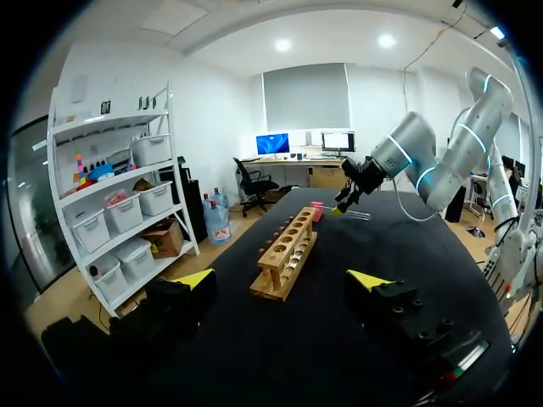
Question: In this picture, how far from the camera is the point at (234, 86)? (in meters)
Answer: 2.45 m.

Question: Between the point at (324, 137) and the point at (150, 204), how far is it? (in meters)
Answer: 2.44 m.

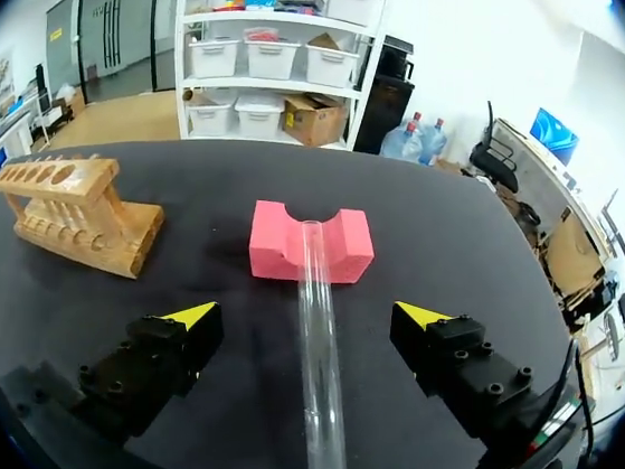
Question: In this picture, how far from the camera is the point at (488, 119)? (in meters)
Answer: 1.65 m.

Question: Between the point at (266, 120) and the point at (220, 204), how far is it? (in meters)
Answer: 1.30 m.

